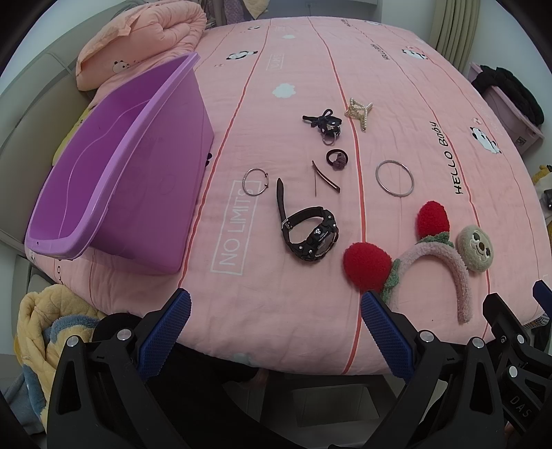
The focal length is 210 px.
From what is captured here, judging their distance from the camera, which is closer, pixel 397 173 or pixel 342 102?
pixel 397 173

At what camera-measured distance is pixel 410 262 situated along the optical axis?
0.23m

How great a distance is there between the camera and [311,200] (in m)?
0.31

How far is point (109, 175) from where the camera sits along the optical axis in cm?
12.9

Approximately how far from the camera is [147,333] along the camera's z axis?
67 millimetres

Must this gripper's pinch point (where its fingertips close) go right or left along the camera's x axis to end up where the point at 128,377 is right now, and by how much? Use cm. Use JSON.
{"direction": "left", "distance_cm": 4.7}

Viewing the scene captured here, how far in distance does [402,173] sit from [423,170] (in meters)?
0.05

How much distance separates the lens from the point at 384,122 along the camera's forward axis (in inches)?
14.24

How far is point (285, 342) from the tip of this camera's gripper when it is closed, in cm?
14.8

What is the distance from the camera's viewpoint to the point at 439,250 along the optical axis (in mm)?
224

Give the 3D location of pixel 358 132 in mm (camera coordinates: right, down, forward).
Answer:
(158, -190, 355)

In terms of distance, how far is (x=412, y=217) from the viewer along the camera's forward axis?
0.910 ft

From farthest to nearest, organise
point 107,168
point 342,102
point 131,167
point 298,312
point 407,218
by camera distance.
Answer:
point 342,102 > point 407,218 > point 298,312 > point 131,167 > point 107,168

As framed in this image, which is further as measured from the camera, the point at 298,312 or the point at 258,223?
the point at 258,223

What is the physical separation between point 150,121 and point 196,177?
161 mm

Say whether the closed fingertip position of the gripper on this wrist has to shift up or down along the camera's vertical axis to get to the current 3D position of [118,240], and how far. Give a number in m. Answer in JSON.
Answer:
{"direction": "up", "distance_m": 0.026}

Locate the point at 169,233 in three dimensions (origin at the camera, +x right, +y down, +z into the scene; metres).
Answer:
(-0.140, 0.004, 0.250)

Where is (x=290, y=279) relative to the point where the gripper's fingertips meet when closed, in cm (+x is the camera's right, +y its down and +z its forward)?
(1.8, 2.8, 13.4)

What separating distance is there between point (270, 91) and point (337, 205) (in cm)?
36.3

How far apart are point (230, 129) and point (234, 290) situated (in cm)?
32.4

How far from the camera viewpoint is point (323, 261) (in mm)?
269

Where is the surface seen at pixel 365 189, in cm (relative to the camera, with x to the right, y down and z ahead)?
(13.9, -6.4, 30.4)

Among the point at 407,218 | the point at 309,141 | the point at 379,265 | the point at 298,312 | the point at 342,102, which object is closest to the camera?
the point at 379,265

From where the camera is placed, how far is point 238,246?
0.29 metres

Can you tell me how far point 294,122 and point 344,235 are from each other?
25.4 cm

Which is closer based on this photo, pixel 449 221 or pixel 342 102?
pixel 449 221

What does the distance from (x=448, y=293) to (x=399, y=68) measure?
0.72 m
